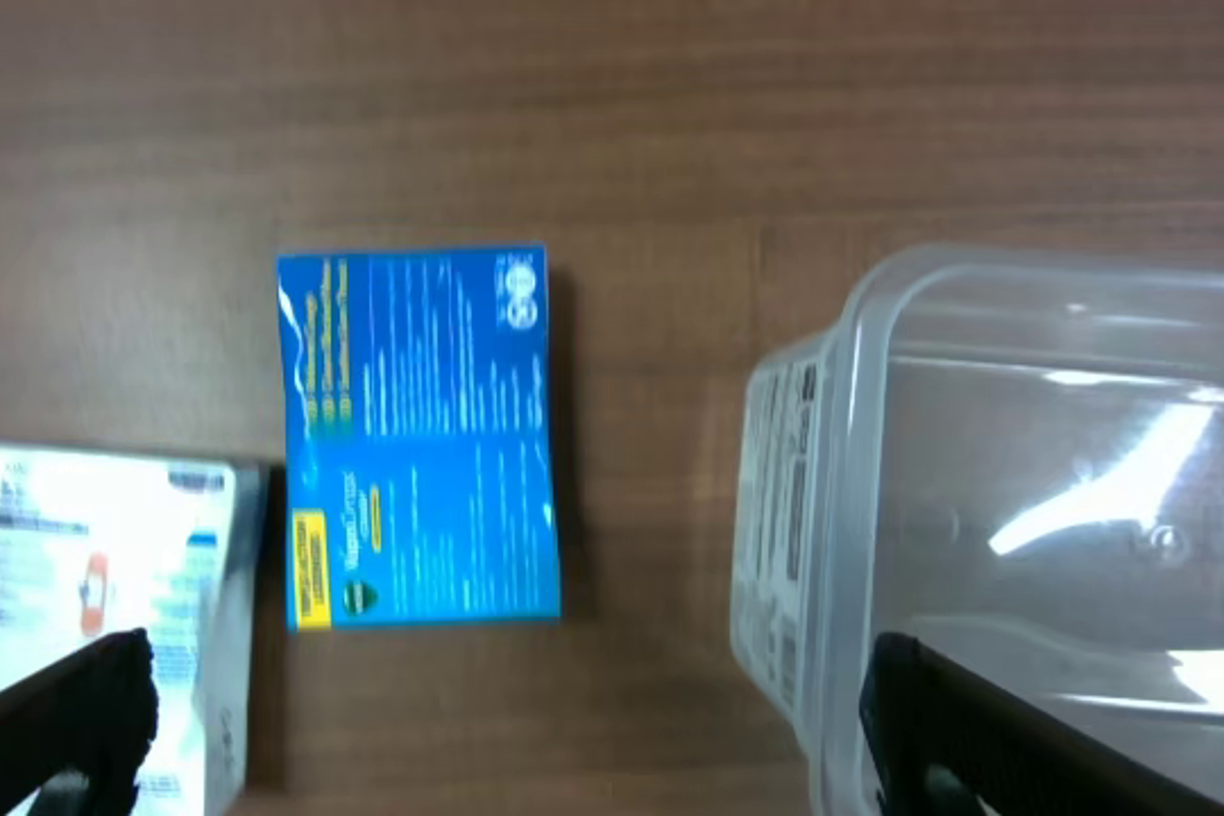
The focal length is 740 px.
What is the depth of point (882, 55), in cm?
25.4
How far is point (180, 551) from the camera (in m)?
0.20
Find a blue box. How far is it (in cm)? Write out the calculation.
Position in the image: (413, 327)
Edges: (410, 252), (424, 621)
Apparent span = √((424 - 410)² + (621 - 252)²) = 369 px
Real span ≈ 10.9 cm
Distance from the camera = focal length × real span / apparent span = 740 × 10.9 / 369 = 21.9 cm
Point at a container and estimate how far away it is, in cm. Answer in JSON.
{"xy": [989, 472], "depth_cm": 24.9}
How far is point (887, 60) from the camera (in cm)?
25.4
